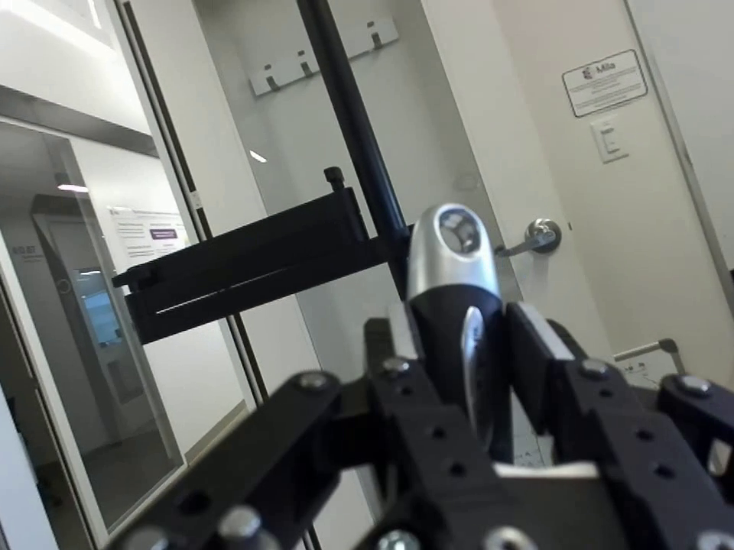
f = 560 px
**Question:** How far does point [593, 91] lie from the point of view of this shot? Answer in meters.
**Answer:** 1.599

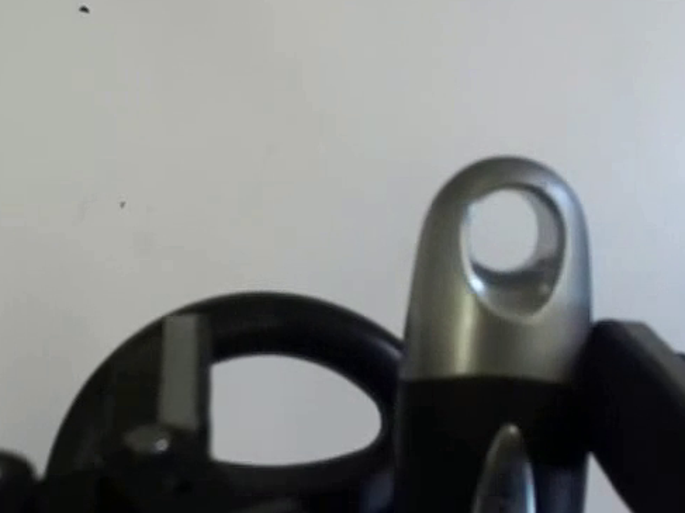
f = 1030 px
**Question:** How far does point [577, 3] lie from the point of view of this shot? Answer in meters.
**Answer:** 0.384

